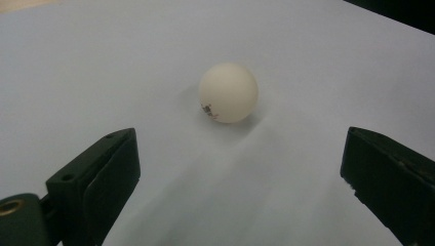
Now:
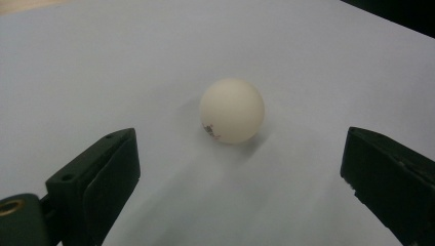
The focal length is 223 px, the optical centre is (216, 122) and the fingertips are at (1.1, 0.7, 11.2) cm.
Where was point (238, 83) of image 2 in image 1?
[234, 67]
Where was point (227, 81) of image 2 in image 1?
[224, 65]
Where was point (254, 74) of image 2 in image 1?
[250, 63]
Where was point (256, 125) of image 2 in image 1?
[251, 105]
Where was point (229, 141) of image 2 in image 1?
[227, 121]
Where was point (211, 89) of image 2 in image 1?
[209, 73]
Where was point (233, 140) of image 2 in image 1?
[230, 120]
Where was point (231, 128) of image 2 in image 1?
[228, 107]
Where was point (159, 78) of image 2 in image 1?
[159, 68]
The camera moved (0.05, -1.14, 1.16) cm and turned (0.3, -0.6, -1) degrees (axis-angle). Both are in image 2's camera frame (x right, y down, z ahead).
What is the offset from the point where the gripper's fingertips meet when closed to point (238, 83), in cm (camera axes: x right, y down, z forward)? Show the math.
Match in image 1: (234, 67)
Lens distortion: small
Corrected for the turn = (234, 67) rotated by (-0.3, 0.6, 1) degrees = (237, 69)
Shift in y = 69 - 83 = -14 px
Pixels from centre = 69 - 122 = -53 px
Depth = (focal length * move down - pixels from centre * move ahead) / shift = (223 * (-1.14) - (-53) * 1.16) / (-14) = (-254.22 - (-61.48)) / (-14) = -192.74 / (-14) = 13.8 cm
Right of the camera = (x - centre x) * depth / focal length = (238 - 216) * 13.8 / 223 = 1.4 cm
Down from the camera = (y - centre y) * depth / focal length = (83 - 122) * 13.8 / 223 = -2.4 cm
From the fingertips = (right, down, depth) - fingertips = (1.4, -2.4, 13.8) - (1.1, 0.7, 11.2) = (0.3, -3.1, 2.6) cm
Would closing now pinch that exact spot? no
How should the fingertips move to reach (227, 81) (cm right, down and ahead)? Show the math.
Match in image 1: (224, 65)
Lens distortion: small
Corrected for the turn = (224, 65) rotated by (-0.3, 0.6, 1) degrees = (227, 66)
Shift in y = 66 - 81 = -15 px
Pixels from centre = 66 - 122 = -56 px
Depth = (focal length * move down - pixels from centre * move ahead) / shift = (223 * (-1.14) - (-56) * 1.16) / (-15) = (-254.22 - (-64.96)) / (-15) = -189.26 / (-15) = 12.6 cm
Right of the camera = (x - centre x) * depth / focal length = (227 - 216) * 12.6 / 223 = 0.6 cm
Down from the camera = (y - centre y) * depth / focal length = (81 - 122) * 12.6 / 223 = -2.3 cm
From the fingertips = (right, down, depth) - fingertips = (0.6, -2.3, 12.6) - (1.1, 0.7, 11.2) = (-0.5, -3.0, 1.4) cm
Would closing now pinch that exact spot? no
